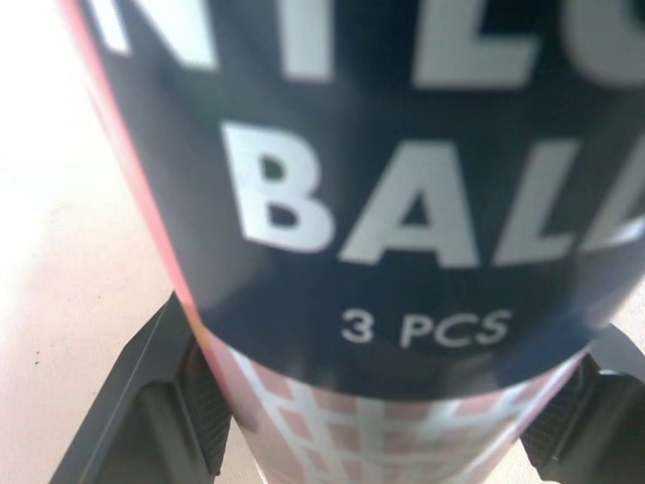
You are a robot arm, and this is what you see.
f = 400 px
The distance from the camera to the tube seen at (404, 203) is 0.053 m.
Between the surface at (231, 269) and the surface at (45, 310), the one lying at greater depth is the surface at (45, 310).
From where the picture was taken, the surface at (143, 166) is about 0.066 m away.
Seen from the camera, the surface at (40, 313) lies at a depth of 0.125 m.
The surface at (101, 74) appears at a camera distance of 0.060 m.
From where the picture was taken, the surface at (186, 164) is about 0.061 m away.
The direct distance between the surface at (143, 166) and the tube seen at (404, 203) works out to 0.044 m.
